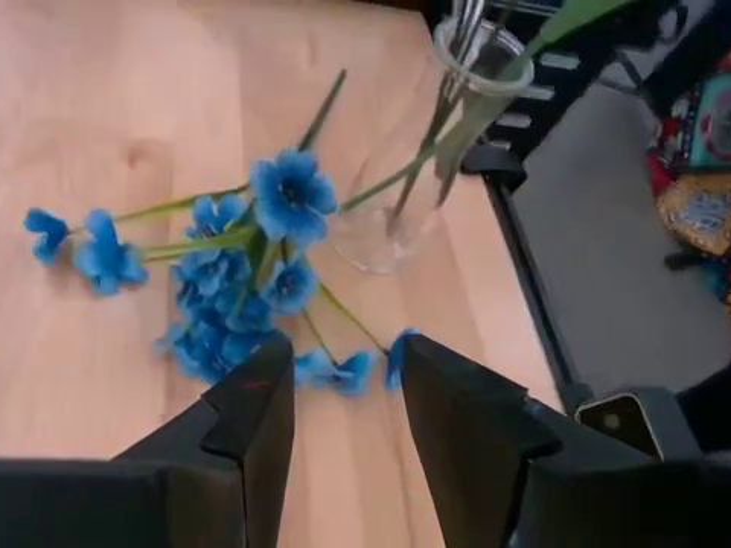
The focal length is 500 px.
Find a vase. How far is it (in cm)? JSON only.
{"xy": [466, 90], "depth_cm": 21.4}
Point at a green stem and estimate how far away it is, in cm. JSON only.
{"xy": [334, 303], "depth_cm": 29.7}
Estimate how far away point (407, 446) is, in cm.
26.3
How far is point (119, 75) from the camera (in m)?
0.361
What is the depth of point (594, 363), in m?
1.472
